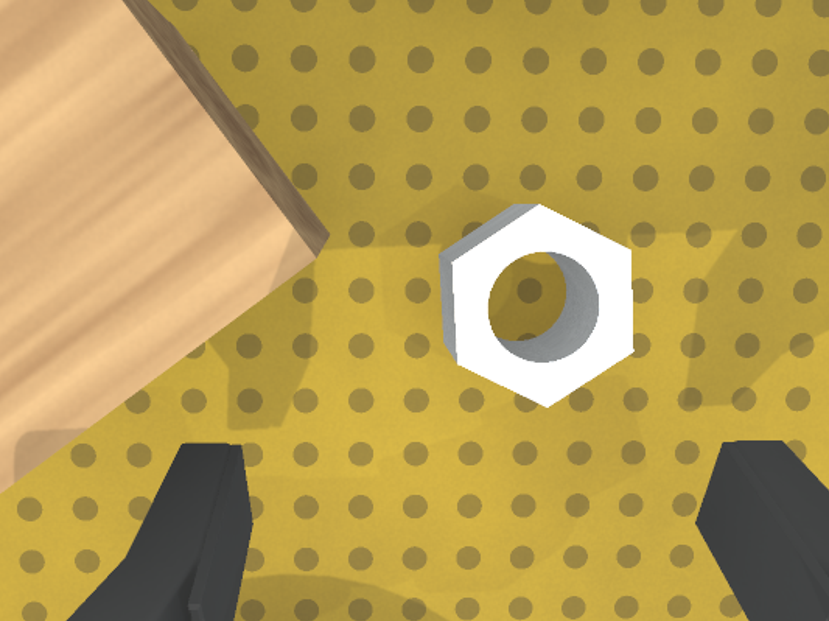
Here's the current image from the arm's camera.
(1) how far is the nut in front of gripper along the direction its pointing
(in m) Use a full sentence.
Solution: In the pointing direction, the distance still to close between the jaws and the nut is 0.020 m.
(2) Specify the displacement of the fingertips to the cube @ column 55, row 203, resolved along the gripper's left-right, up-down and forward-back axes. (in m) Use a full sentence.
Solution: Using the gripper's own axes, the move from the fingertips to the cube @ column 55, row 203 is 0.057 m to the left, 0.059 m up and 0.011 m back.
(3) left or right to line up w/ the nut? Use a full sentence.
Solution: In the photo, the nut is found to the right of the gripper.
